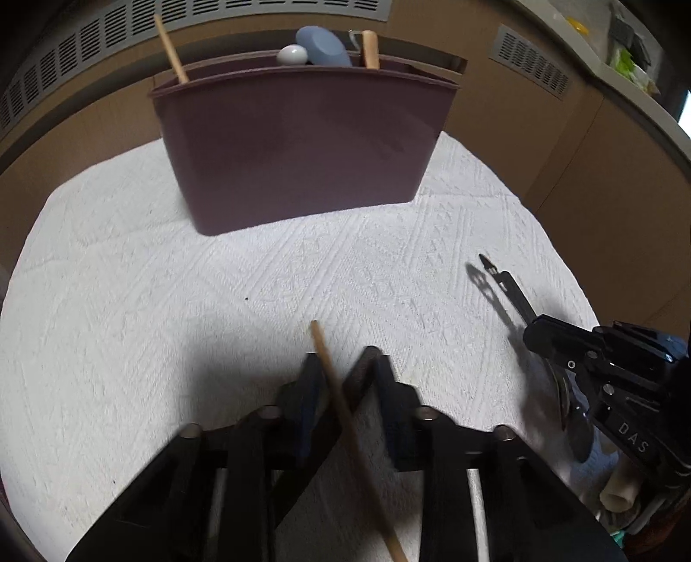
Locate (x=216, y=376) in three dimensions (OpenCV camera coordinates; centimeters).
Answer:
(-6.5, 4.2, 11.7)

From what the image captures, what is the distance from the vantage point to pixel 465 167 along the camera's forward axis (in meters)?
0.26

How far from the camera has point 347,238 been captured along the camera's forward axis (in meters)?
0.18

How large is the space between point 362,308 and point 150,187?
22.5 cm

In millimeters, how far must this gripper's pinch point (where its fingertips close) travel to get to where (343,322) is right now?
22

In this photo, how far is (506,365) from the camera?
0.14 metres

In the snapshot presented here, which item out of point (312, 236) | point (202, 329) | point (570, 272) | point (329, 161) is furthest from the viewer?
point (570, 272)

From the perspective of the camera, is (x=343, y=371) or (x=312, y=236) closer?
(x=343, y=371)

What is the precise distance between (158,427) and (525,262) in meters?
0.28

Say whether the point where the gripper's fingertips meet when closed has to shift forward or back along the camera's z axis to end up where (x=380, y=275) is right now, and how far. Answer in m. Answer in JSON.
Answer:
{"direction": "forward", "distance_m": 0.033}

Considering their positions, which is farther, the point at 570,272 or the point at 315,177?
the point at 570,272

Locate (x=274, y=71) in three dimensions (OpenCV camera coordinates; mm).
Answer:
(-33, -103, 89)

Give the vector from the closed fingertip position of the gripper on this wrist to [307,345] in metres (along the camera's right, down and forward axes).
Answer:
(-0.020, -0.008, 0.003)

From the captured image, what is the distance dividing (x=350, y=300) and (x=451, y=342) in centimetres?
6.4

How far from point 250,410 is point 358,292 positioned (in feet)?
0.29

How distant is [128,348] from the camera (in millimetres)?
113

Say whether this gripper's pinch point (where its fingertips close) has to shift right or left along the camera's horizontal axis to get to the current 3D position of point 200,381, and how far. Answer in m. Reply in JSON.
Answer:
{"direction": "left", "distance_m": 0.073}

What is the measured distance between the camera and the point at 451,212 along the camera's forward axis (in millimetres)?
210

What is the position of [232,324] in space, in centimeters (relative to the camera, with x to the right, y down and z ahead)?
(-6.1, 1.7, 13.3)

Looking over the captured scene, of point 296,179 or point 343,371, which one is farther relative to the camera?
point 296,179

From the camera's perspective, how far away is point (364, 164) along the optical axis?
160 mm

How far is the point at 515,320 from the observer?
0.523ft

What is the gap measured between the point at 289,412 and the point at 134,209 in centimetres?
21.9

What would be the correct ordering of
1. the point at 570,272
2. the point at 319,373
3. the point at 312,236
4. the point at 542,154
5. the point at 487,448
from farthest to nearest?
the point at 542,154 → the point at 570,272 → the point at 312,236 → the point at 319,373 → the point at 487,448

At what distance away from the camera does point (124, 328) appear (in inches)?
4.65

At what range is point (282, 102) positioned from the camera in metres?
0.11

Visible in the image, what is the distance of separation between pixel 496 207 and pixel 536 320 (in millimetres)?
146
